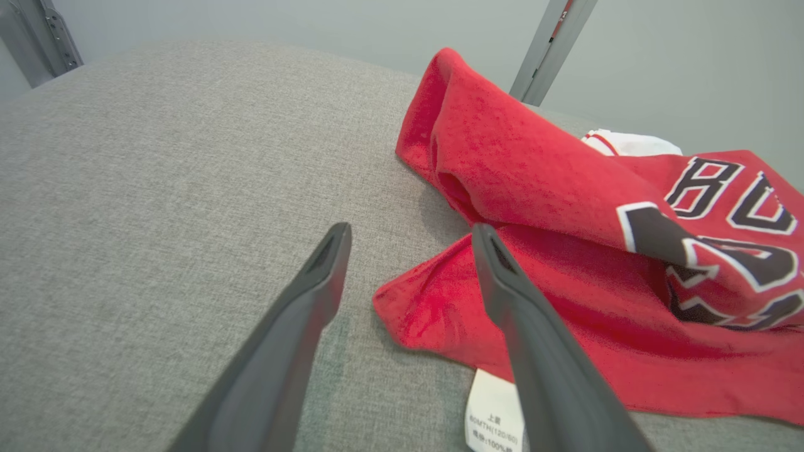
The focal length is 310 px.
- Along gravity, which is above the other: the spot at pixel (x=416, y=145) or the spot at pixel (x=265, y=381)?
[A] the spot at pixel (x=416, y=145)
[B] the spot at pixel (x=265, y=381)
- B
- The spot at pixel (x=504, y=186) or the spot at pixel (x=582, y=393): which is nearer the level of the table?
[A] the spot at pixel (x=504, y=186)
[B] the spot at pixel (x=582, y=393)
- A
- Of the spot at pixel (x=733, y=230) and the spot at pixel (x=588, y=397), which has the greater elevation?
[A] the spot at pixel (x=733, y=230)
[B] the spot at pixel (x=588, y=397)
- B
